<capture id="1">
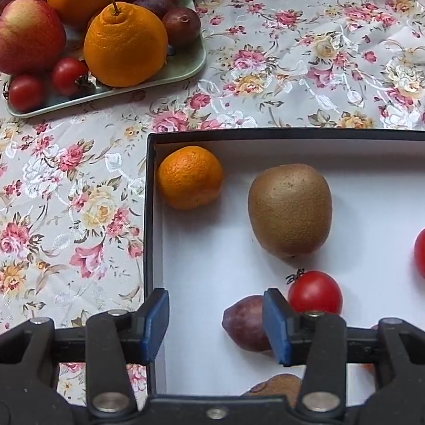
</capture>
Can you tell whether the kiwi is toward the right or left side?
right

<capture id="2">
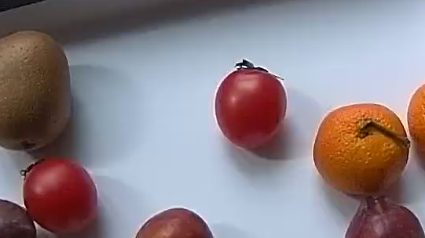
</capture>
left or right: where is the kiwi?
left

